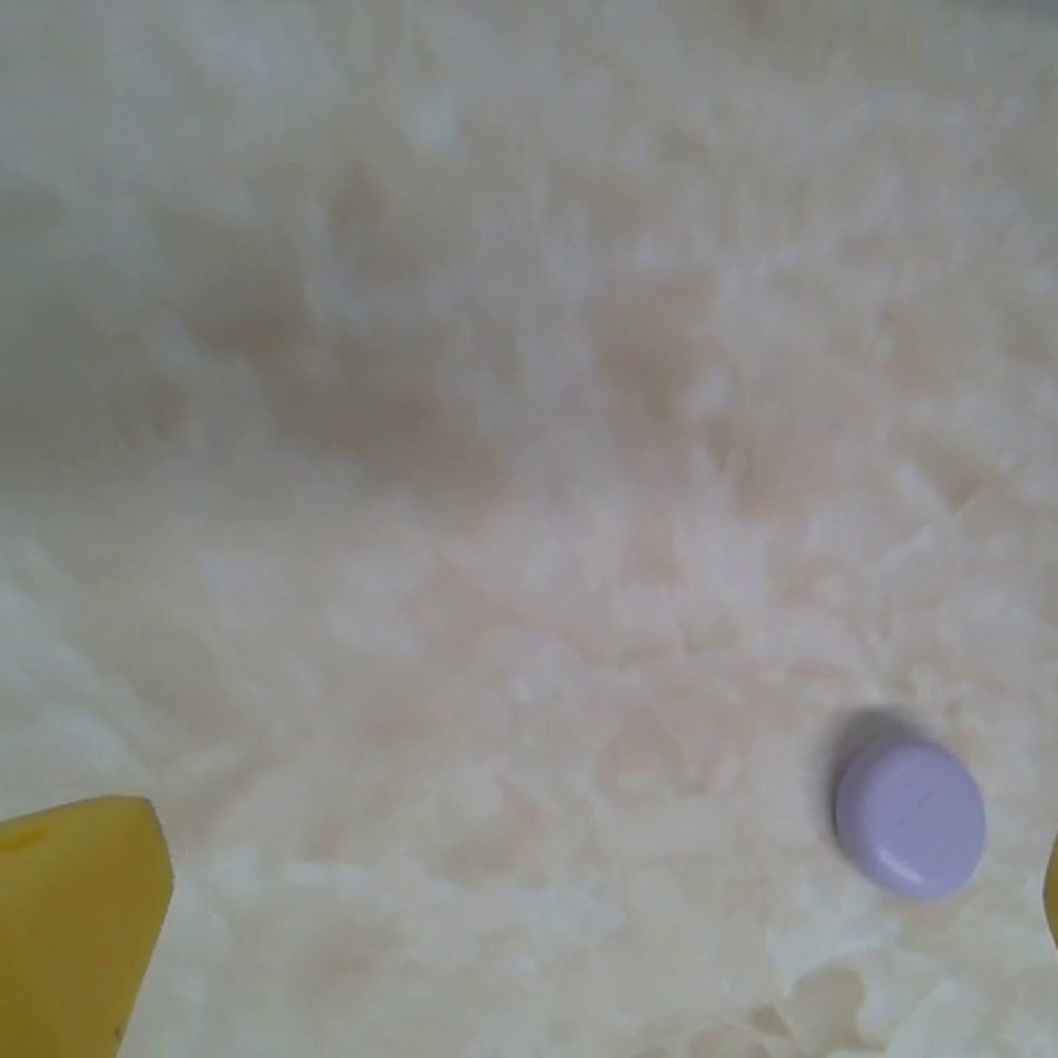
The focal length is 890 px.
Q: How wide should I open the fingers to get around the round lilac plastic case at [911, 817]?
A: 5 cm
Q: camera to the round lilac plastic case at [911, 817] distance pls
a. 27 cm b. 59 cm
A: a. 27 cm
